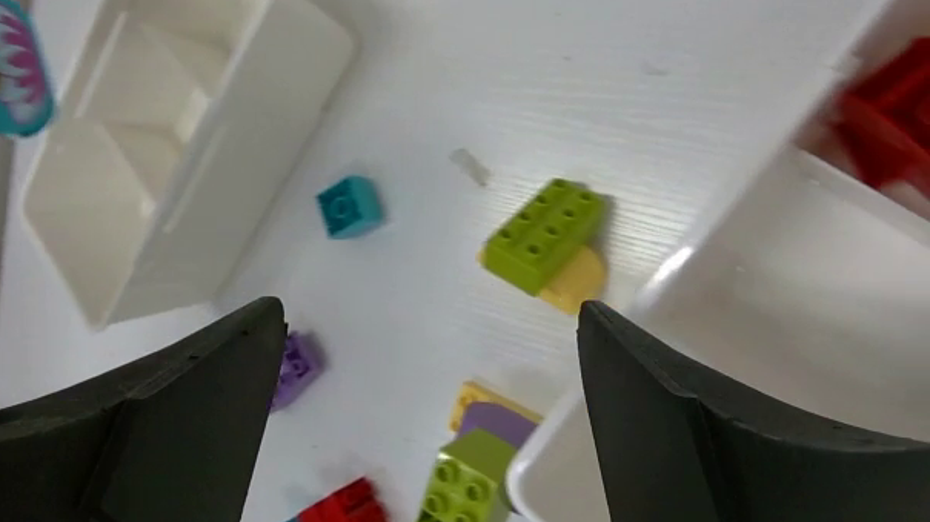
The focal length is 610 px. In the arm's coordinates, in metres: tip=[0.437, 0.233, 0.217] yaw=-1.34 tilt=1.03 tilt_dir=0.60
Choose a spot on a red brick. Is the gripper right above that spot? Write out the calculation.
Red brick: at (884, 118)
Spot straight below the gripper: (632, 293)
Offset right in the picture ~ 0.106 m
Offset up in the picture ~ 0.065 m
Picture right, in the arm's axes = (cos(yaw), sin(yaw)) = (cos(-1.34), sin(-1.34)) = (0.229, -0.973)
Picture up, in the arm's axes = (-sin(yaw), cos(yaw)) = (0.973, 0.229)
Move = offset right * picture right + offset up * picture up = 0.106 * (0.229, -0.973) + 0.065 * (0.973, 0.229) = (0.088, -0.088) m
Goal = tip + move = (0.437, 0.233) + (0.088, -0.088) = (0.525, 0.145) m
Length of the move = sqrt(0.088**2 + (-0.088)**2) = 0.124 m
Lined up (within 0.02 m)? 0.124 >= 0.02, so no
